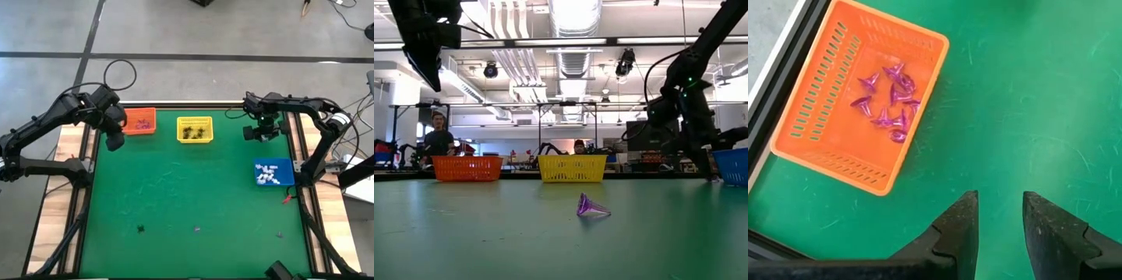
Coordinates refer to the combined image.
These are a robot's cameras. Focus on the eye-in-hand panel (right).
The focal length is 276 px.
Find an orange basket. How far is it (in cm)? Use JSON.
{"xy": [813, 144], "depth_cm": 27.8}
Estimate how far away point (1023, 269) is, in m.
0.293
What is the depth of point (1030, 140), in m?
0.299
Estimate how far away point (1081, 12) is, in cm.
30.6
